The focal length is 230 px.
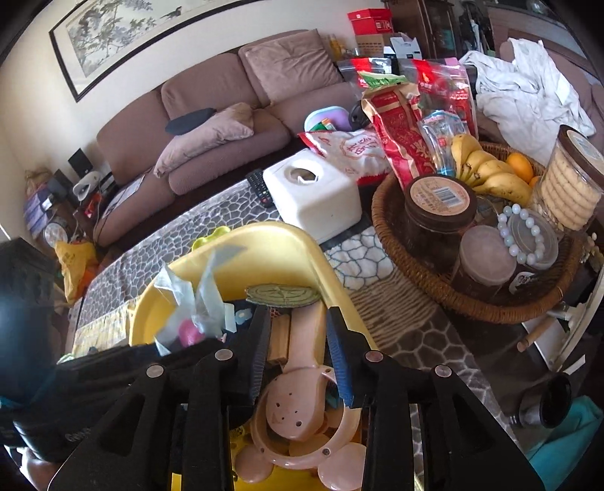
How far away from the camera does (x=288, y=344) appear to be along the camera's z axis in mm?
194

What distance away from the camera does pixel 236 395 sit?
0.216 feet

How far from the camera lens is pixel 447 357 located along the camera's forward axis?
21.7cm

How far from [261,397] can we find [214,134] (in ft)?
3.339

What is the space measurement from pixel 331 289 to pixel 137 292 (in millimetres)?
533

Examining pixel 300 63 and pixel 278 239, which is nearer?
pixel 278 239

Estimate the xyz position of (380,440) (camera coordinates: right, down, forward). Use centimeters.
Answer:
(2.2, 4.9, 4.3)

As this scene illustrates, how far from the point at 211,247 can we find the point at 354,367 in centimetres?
20.0

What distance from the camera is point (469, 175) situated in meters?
0.272

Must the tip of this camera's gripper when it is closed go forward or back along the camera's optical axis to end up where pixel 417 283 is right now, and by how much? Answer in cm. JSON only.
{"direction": "forward", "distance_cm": 9.6}

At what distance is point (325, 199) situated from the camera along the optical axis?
331 millimetres

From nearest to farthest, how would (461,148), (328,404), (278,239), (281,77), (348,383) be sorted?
(348,383) → (328,404) → (278,239) → (461,148) → (281,77)

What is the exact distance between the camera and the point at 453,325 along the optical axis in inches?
9.41

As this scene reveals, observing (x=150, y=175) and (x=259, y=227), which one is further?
(x=150, y=175)

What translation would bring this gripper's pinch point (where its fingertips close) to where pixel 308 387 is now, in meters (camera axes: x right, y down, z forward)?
(0.008, 0.061, 0.018)

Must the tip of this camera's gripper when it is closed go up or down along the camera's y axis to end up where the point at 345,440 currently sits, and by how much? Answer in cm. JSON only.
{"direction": "down", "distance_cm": 7.7}

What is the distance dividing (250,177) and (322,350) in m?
0.535

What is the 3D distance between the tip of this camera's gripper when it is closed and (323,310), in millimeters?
86

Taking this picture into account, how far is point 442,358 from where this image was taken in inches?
8.62

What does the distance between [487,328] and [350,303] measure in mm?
235

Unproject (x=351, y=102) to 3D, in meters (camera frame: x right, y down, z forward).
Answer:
(0.293, -0.789, 1.029)

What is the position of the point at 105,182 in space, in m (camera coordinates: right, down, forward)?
(-1.416, -0.509, 1.238)

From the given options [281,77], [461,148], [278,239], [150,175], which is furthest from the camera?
[281,77]

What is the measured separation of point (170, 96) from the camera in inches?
45.09

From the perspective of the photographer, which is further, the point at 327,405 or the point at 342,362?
the point at 327,405

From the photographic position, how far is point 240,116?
0.945m

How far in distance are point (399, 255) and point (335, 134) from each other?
361mm
